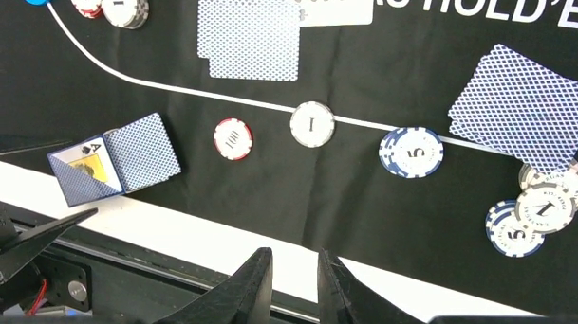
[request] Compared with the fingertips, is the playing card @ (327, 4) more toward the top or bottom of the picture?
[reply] The playing card @ (327, 4) is nearer the top of the picture than the fingertips.
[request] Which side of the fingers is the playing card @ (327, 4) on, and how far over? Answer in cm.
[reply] Just about 2.4 centimeters right.
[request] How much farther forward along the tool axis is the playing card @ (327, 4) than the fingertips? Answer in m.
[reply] The playing card @ (327, 4) is 0.242 meters ahead.
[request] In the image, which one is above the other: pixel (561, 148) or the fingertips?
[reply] In the image, pixel (561, 148) is above the fingertips.
